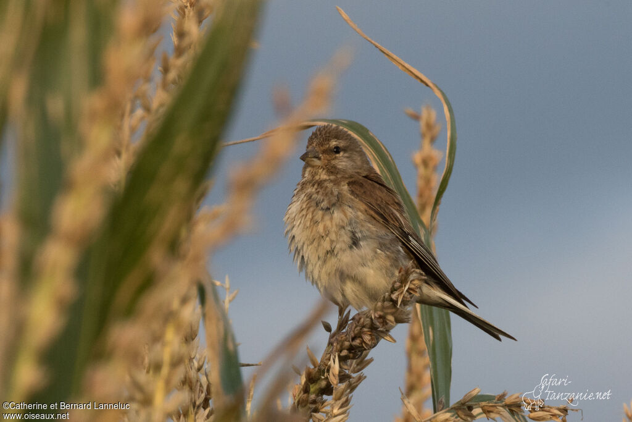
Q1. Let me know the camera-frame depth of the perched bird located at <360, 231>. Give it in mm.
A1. 415 millimetres

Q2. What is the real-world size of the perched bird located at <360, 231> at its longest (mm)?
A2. 123 millimetres

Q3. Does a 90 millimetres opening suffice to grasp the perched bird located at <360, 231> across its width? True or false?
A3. True

